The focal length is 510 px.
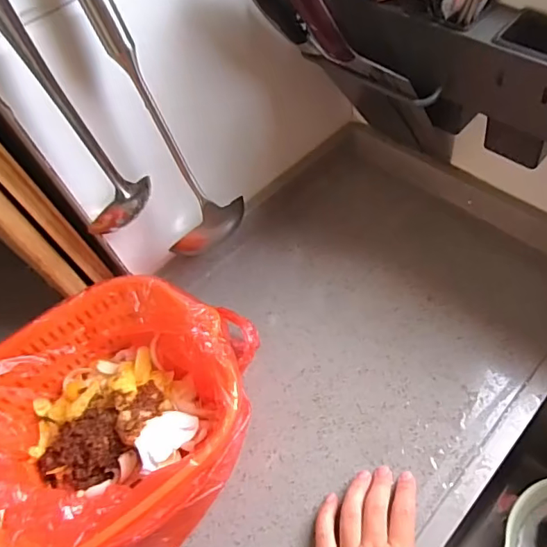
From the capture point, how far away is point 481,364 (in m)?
0.490

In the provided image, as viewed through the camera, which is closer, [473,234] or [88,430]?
[88,430]

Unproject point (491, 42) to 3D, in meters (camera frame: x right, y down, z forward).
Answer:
(0.180, -0.188, 0.399)

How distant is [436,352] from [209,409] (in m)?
0.237

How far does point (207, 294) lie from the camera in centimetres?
62.0

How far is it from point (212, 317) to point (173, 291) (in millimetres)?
54

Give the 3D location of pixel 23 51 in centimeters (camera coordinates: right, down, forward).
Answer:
(-16.3, -14.8, 37.6)

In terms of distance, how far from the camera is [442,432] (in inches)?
18.19

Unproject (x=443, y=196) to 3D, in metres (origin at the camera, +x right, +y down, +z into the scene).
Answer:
(0.216, -0.096, 0.613)

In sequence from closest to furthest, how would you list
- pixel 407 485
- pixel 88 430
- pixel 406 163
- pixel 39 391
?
1. pixel 407 485
2. pixel 88 430
3. pixel 39 391
4. pixel 406 163

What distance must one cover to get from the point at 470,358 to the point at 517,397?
0.059 m

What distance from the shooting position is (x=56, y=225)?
1.689 feet

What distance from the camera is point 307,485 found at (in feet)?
1.503

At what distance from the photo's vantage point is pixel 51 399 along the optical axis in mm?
544

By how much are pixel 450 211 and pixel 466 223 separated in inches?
1.00

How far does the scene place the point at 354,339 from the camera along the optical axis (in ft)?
1.760

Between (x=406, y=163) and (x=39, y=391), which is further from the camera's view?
(x=406, y=163)

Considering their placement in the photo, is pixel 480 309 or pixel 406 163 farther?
pixel 406 163

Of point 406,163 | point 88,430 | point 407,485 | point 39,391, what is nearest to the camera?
point 407,485

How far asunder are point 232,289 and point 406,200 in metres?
0.245

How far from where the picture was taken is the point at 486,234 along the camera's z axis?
57.9 cm

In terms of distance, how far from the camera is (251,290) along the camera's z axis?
61.3cm

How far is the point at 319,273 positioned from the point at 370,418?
7.57 inches
